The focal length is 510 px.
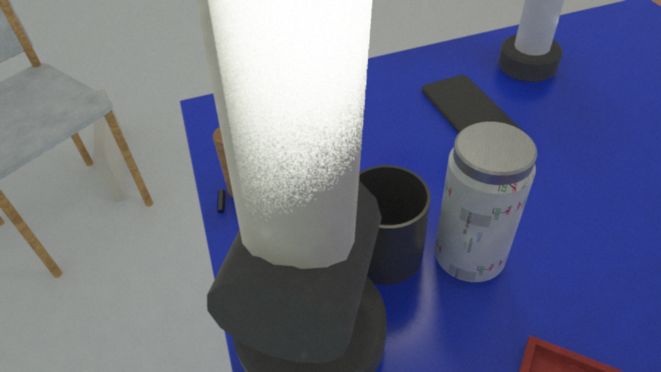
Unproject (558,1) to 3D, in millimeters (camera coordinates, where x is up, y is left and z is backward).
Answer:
(238, -294, -660)

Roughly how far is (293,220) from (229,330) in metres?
0.134

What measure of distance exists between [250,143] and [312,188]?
0.043 m

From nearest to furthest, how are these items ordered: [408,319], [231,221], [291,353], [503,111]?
1. [291,353]
2. [408,319]
3. [231,221]
4. [503,111]

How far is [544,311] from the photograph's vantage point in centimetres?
48.0

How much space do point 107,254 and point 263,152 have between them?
1.666 m

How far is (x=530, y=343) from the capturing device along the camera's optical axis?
445mm

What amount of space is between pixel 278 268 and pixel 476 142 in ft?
0.661

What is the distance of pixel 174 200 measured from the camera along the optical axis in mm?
1894

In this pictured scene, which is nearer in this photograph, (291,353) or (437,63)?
(291,353)

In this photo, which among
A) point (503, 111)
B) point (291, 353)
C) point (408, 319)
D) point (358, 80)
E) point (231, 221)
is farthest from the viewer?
point (503, 111)

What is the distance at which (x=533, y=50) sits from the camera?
0.710 meters

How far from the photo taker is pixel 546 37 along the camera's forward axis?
2.282 ft

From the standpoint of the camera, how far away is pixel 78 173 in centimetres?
202.5

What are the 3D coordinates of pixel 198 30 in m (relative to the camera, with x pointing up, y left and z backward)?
(0.841, 0.718, -2.767)

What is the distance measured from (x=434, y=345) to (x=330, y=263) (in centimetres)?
18.2

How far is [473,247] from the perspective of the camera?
1.514ft

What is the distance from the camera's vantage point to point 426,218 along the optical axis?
46.8 centimetres

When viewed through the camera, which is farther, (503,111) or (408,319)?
(503,111)

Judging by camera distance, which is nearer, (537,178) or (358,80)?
(358,80)

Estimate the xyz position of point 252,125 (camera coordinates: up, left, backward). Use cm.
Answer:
(2.9, 3.7, -24.5)

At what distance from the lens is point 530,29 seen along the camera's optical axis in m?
0.692

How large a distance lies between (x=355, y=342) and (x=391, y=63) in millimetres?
479
